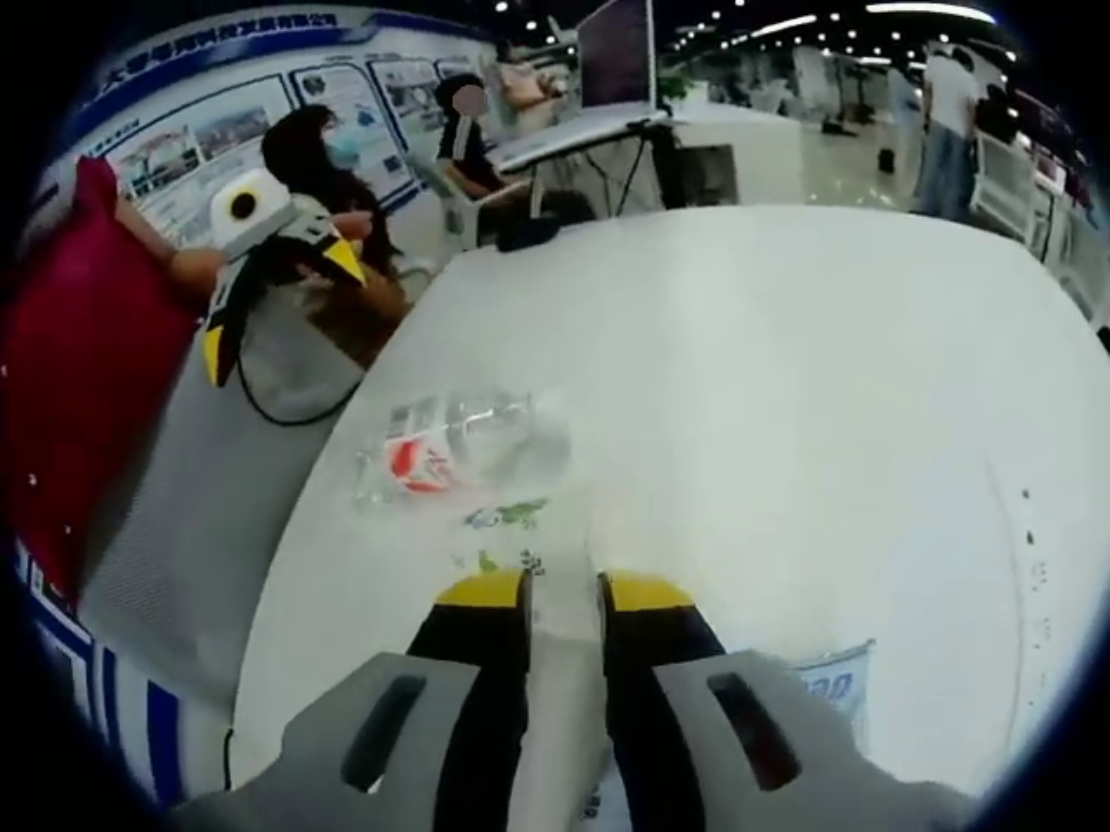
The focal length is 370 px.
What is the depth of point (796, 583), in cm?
13.8
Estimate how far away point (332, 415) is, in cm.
35.4
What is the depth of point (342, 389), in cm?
37.1
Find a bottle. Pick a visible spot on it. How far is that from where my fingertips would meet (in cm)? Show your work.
Where the fingertips would meet: at (593, 558), depth ~ 12.8 cm
Bottle: at (444, 442), depth ~ 20.3 cm
Ahead = object depth - fingertip depth = 20.3 - 12.8 = 7.5 cm
Right of the fingertips ~ -7.9 cm
Down from the fingertips ~ -3.5 cm
Total distance = sqrt(ahead**2 + right**2 + down**2) = sqrt(7.5**2 + (-7.9)**2 + (-3.5)**2) = 11.4 cm
